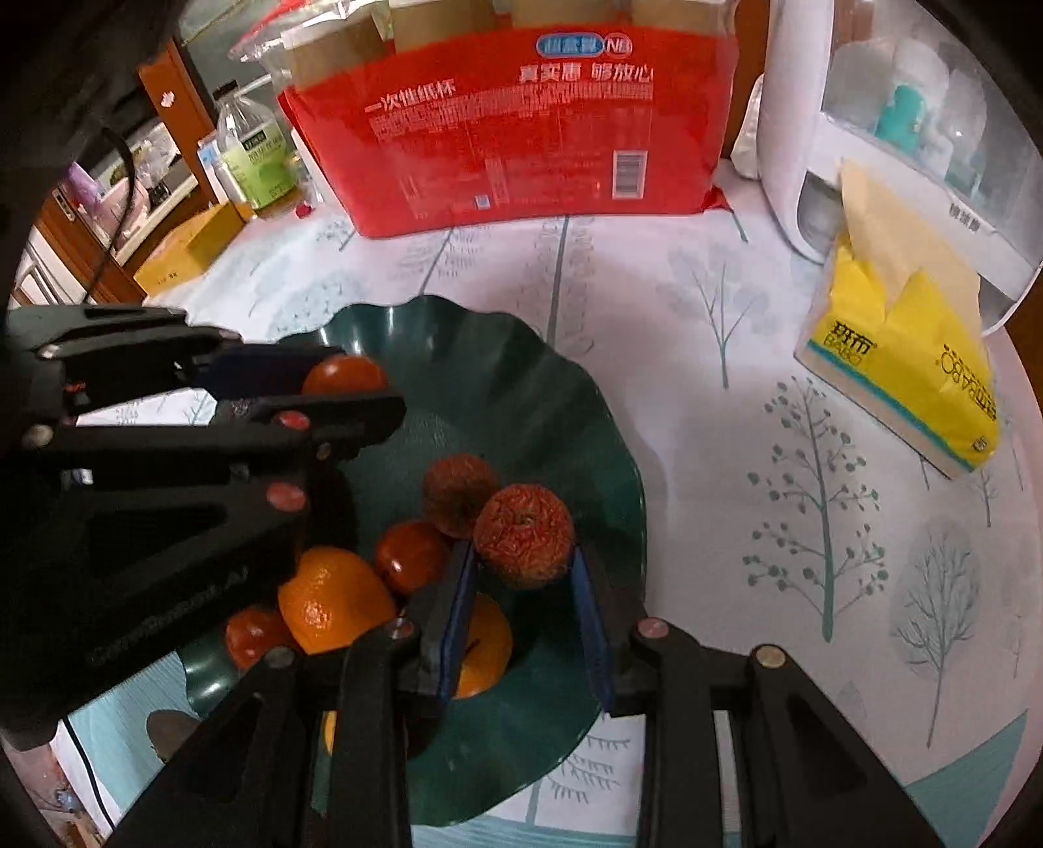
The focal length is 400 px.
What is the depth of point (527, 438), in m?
0.163
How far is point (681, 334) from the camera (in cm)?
19.2
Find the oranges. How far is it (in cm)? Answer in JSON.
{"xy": [336, 607], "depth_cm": 10.7}
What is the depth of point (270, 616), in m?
0.129
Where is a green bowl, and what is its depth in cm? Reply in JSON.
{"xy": [587, 418], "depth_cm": 15.2}
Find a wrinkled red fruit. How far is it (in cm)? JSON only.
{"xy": [525, 533], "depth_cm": 10.9}
